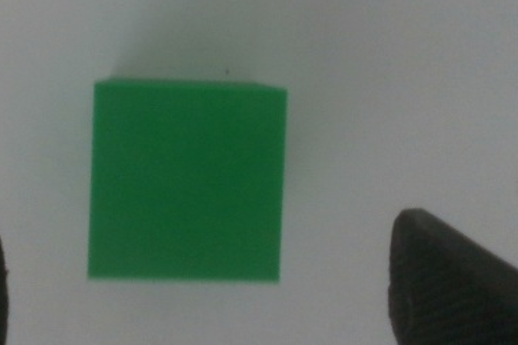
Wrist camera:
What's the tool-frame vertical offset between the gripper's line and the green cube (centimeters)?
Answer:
0.7 up
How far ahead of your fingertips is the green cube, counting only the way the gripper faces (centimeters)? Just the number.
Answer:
4.7
